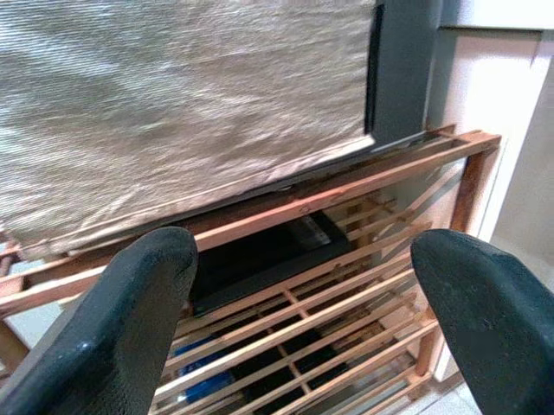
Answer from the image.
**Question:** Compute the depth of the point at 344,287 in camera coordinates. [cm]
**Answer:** 48.8 cm

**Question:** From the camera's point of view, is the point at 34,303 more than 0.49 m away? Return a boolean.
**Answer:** false

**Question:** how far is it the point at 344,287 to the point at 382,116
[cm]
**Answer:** 23.8 cm

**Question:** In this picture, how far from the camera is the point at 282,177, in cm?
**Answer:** 35.1 cm

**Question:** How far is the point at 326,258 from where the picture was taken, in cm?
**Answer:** 50.9 cm

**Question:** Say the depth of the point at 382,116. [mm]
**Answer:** 372 mm

